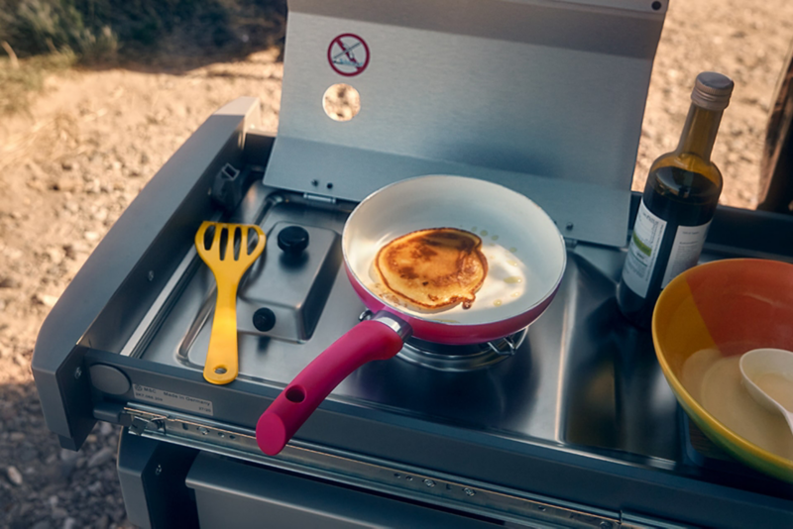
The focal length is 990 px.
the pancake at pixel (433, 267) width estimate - 4.6 in
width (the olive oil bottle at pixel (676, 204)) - 2.9 in
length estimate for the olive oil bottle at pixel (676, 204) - 10.2 in
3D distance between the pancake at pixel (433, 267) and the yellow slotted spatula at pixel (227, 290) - 8.7 in
